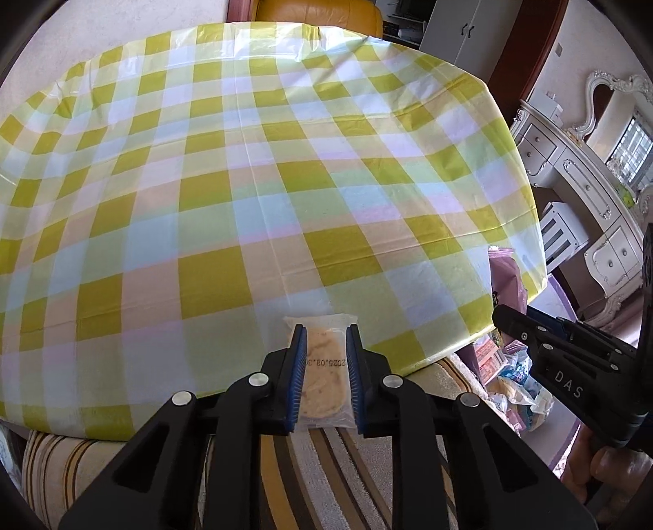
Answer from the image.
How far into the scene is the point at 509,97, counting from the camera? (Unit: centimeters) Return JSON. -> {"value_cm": 91.1}
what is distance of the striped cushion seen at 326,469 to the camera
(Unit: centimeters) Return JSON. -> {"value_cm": 10.4}
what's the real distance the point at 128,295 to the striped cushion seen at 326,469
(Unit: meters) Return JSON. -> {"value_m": 0.192}
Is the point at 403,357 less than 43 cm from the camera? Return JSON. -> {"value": true}
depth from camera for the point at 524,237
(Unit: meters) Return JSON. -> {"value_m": 0.282}
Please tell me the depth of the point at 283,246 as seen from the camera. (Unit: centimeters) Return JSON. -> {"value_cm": 21.3}
